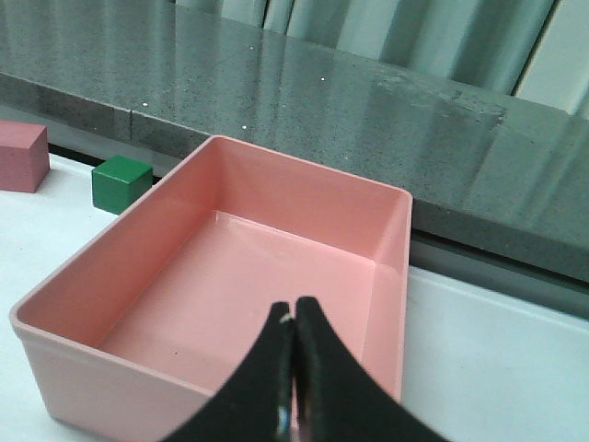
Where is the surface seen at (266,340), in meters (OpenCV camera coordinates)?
(-0.005, 0.026, 0.091)

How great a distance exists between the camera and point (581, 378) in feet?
1.529

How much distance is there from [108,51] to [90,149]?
0.201 metres

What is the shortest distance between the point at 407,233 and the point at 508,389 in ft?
0.571

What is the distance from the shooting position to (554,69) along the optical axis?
0.992 metres

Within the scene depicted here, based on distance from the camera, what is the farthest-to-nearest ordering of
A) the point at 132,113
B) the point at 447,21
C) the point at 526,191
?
1. the point at 447,21
2. the point at 526,191
3. the point at 132,113

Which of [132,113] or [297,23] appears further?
[297,23]

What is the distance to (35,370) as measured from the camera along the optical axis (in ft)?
0.951

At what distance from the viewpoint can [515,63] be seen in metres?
1.012

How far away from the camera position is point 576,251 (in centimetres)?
50.2

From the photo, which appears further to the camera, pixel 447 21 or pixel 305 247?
pixel 447 21

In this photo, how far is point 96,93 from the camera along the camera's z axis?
0.563m

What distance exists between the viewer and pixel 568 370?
0.471m

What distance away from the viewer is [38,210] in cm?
50.7

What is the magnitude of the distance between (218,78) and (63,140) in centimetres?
24.4

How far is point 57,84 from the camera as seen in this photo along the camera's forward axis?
560 millimetres

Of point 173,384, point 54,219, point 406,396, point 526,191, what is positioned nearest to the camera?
point 173,384

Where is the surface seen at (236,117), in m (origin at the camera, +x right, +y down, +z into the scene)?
(-0.072, -0.123, 0.599)

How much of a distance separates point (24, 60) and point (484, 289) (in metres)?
0.657

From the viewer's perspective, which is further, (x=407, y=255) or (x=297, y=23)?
(x=297, y=23)

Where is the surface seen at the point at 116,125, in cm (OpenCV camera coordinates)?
(-21.4, -10.3, 55.7)

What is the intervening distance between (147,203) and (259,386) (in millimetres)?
346

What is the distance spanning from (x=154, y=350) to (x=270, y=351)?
1.072 ft
